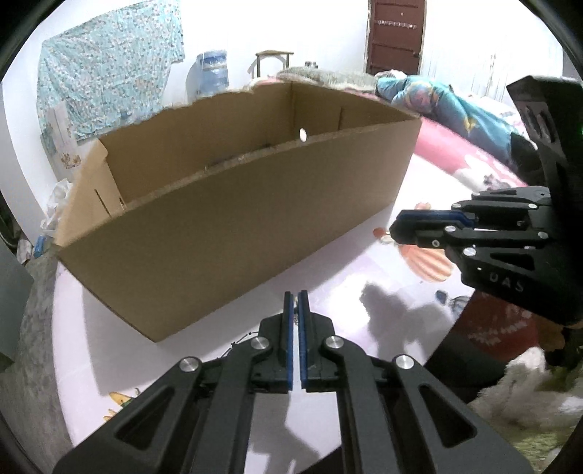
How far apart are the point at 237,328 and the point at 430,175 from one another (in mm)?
323

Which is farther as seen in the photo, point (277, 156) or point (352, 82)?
point (352, 82)

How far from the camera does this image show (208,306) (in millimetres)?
150

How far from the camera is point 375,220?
231 mm

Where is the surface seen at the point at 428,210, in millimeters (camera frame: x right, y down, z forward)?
(95, -25, 135)

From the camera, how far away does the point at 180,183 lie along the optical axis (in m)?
0.08

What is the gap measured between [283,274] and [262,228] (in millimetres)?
63

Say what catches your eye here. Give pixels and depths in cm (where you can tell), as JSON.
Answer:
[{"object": "open cardboard box", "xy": [218, 237], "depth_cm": 11.4}, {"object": "brown door", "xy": [395, 32]}, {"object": "thin dark chain", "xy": [239, 341]}, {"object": "water jug", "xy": [209, 73]}]

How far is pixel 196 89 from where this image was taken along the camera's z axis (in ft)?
4.67

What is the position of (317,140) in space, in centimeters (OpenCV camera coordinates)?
(1.3, -5.6, 11.0)

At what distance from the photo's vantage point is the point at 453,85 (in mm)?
570

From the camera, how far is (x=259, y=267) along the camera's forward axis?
0.519 ft

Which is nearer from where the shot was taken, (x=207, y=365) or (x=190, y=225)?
(x=207, y=365)

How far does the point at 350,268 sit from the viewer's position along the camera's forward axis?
189 millimetres

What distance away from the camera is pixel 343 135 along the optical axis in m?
0.12

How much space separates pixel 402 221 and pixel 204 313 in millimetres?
157

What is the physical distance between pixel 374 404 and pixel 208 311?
0.14m

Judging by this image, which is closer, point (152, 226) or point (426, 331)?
point (152, 226)
